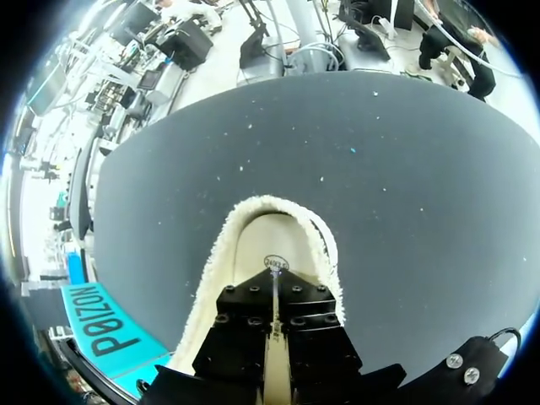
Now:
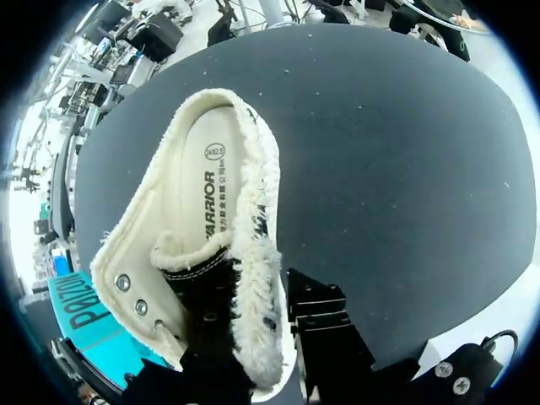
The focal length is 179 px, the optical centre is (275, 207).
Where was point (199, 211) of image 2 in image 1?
hidden
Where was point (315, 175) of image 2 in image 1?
[368, 281]
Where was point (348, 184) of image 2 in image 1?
[395, 290]
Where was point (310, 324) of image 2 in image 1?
on the gripper
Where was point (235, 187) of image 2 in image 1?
hidden
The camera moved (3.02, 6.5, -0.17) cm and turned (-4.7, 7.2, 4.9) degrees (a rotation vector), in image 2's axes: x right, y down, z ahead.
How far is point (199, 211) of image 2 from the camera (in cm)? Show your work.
Match in image 1: hidden, so can't triangulate
Depth by eye ≈ 10.7 cm
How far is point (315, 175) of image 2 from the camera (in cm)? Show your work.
Match in image 1: (368, 281)
Lens distortion: too large to triangulate
Depth by eye ≈ 12.8 cm
